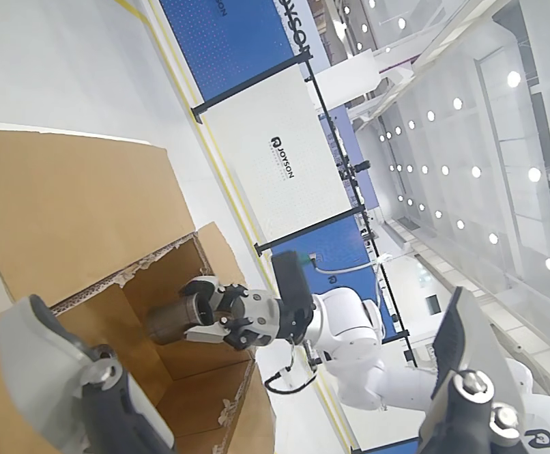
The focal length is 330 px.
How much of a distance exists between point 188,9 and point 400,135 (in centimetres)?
559.9

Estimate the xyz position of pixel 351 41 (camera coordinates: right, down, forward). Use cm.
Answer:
(161.1, -384.2, 725.7)

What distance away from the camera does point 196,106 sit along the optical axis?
3.25m

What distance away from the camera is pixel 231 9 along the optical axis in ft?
9.98

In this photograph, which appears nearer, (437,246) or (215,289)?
(215,289)

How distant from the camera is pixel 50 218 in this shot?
0.24 m

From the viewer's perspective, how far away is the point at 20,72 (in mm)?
1414

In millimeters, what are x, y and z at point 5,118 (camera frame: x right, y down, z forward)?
(-960, -386, 1236)

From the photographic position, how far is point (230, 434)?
14.30 inches

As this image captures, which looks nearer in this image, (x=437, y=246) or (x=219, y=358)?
(x=219, y=358)

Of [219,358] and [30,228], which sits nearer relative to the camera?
[30,228]

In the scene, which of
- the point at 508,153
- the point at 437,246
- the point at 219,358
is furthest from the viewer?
the point at 437,246

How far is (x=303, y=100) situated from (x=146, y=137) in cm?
145.5

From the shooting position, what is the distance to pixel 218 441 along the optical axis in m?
0.35

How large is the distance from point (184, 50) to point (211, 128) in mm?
696

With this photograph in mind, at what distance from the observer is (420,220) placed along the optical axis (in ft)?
24.84

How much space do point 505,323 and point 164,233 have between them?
22.608 ft

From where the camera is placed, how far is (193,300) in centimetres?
39.8

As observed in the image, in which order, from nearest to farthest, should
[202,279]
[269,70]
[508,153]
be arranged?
1. [202,279]
2. [269,70]
3. [508,153]

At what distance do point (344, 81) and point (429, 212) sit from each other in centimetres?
364.1

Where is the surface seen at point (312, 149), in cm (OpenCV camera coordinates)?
(34.1, -69.9, 309.5)

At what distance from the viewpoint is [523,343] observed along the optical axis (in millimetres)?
5027

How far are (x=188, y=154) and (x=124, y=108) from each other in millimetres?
734
